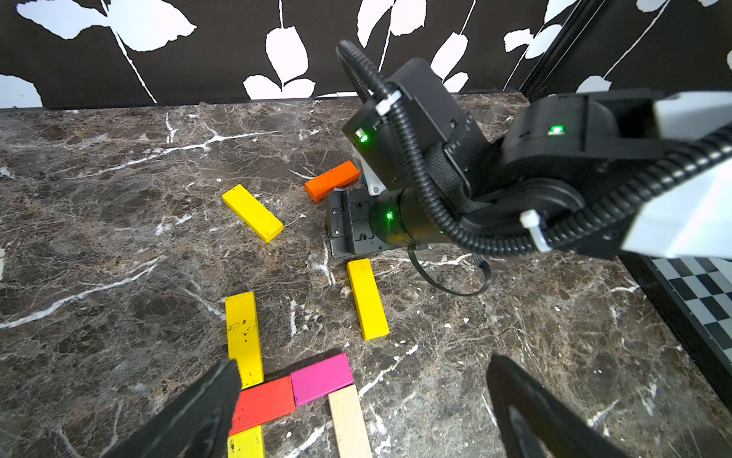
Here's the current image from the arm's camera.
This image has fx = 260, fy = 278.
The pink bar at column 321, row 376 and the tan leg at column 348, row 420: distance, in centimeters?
Approximately 4.5 cm.
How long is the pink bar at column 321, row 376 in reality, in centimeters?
Approximately 5.9 cm.
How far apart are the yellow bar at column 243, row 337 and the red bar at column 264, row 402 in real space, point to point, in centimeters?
Approximately 6.3 cm.
